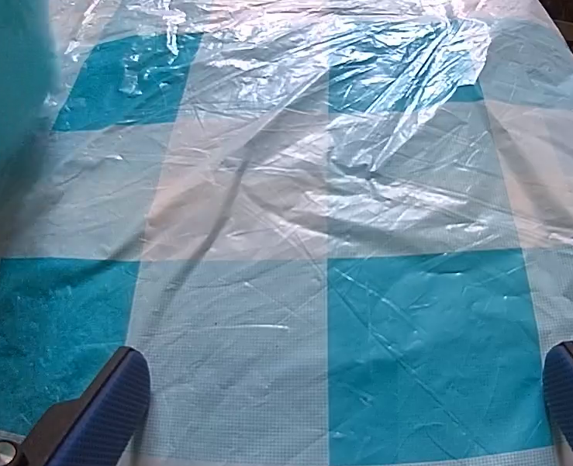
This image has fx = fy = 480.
1. Point column 439, row 462 — depth?
10 centimetres.
2. Is point column 196, row 182 nearer to the camera than point column 474, row 337, or the other way round?
Point column 474, row 337.
3. Would you say point column 281, row 301 sits under 5 centimetres away from the camera? Answer yes or no.
No.
4. Tell me the distance from the viewpoint to point column 113, row 328.
13 centimetres.
5. How far does the camera sit from point column 464, row 286?
12 centimetres.
6. Distance of point column 464, row 286 relative to point column 439, row 462?
5 centimetres.
